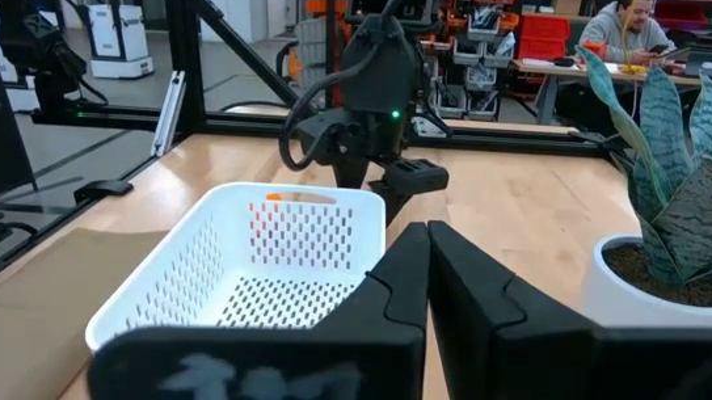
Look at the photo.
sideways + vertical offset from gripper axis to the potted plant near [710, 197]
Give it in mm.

Move 167mm to the right and 41mm down.

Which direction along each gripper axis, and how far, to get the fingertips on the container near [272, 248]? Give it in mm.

It's 108mm to the left, 145mm down and 229mm forward.

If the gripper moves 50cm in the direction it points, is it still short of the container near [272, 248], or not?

No

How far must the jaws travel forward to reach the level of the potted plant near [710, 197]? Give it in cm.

Roughly 11cm.

